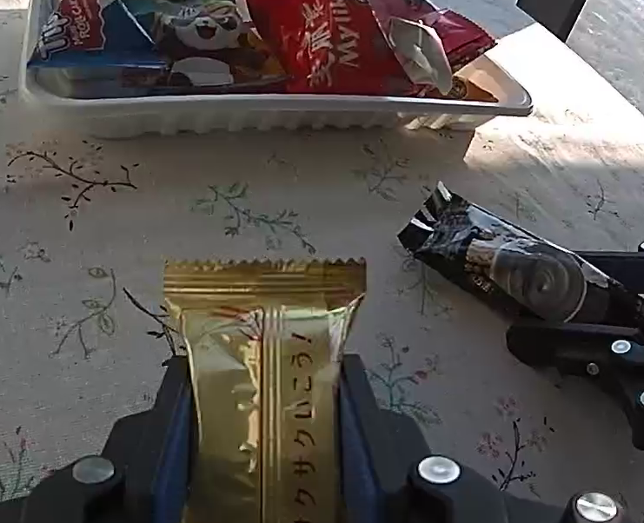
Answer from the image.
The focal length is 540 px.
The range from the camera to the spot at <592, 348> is seven inches.
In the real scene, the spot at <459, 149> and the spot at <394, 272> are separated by four inches, point to point.
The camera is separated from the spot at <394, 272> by eight inches.
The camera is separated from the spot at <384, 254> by nine inches.
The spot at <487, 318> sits eight inches from the camera.
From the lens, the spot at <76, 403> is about six inches away.
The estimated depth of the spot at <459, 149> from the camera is eleven inches.
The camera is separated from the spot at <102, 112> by seven inches.
